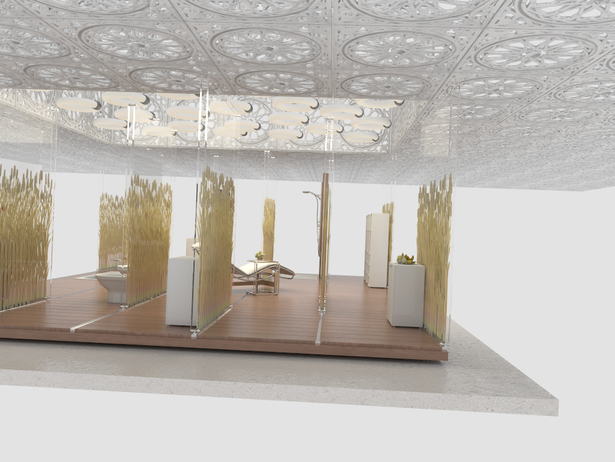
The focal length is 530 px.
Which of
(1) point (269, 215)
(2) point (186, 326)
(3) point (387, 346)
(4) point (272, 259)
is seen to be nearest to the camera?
(3) point (387, 346)

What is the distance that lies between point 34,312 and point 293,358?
3.26 meters

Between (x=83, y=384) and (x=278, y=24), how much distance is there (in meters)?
3.39

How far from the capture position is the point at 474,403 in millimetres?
4266

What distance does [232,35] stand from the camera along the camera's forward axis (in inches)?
186

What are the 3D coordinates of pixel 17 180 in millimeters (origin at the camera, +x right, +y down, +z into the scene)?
(-3487, -602, 6395)

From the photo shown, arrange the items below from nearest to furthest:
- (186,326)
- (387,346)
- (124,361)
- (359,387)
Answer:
1. (359,387)
2. (124,361)
3. (387,346)
4. (186,326)

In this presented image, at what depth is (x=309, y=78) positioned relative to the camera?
19.6 feet

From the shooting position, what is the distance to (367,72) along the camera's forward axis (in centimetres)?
566

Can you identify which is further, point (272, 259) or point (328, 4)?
point (272, 259)

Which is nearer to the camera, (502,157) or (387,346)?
(387,346)

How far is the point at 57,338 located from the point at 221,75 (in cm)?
329

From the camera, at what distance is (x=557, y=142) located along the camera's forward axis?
934cm

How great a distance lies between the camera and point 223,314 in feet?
21.6

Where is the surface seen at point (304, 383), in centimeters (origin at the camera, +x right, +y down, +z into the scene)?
(-2, 126, 440)

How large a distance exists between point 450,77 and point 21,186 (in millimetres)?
5196

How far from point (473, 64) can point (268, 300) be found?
4506mm

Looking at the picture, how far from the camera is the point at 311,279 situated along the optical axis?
38.6 feet

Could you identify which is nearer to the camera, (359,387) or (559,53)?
(359,387)

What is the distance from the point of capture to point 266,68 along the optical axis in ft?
18.7

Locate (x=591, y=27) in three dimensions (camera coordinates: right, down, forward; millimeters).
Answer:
(2251, -1609, 4216)

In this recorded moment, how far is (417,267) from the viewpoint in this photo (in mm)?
6226

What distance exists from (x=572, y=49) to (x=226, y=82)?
12.0 ft
